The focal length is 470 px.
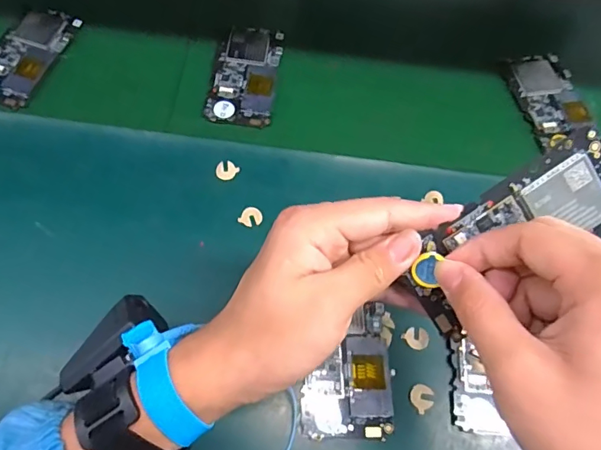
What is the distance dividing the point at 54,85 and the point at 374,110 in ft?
1.09

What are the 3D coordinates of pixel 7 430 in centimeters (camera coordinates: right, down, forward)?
(-15.9, 11.2, 24.5)

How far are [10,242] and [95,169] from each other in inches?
3.63

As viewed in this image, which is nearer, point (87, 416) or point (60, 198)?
point (87, 416)

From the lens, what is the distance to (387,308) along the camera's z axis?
383 millimetres

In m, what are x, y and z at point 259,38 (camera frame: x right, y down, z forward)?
(-0.043, -0.196, 0.493)

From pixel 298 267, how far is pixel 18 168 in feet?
0.96

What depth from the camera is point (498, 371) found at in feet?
0.67

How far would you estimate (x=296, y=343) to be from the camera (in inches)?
8.99

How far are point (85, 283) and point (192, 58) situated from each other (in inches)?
10.14

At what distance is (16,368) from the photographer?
13.60 inches

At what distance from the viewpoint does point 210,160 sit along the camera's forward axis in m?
0.42

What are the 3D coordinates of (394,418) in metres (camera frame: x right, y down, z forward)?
(0.068, 0.143, 0.352)

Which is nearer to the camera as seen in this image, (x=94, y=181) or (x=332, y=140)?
(x=94, y=181)

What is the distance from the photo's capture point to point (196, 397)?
0.779 ft

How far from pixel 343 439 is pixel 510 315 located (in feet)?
0.58

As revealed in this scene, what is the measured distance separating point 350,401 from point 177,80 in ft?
1.12

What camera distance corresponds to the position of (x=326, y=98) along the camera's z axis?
1.704 feet

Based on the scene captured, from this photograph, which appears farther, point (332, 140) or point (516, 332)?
point (332, 140)

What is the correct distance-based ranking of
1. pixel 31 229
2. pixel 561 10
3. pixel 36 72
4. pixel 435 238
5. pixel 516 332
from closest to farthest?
pixel 516 332
pixel 435 238
pixel 31 229
pixel 36 72
pixel 561 10

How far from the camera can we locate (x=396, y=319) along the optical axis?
0.38 metres

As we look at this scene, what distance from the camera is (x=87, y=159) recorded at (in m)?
0.40

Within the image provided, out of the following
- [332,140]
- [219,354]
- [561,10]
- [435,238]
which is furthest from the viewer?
[561,10]
